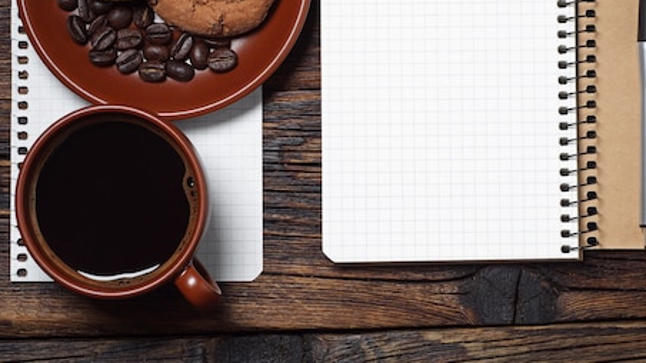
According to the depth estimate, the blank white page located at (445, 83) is 0.685 m from the camera.
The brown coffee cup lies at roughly 0.643 m from the camera.
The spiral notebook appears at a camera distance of 0.683 m.
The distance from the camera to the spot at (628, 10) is 0.686 m.
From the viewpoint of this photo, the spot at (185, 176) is 0.644 m away.
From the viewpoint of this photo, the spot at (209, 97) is 0.675 m away.
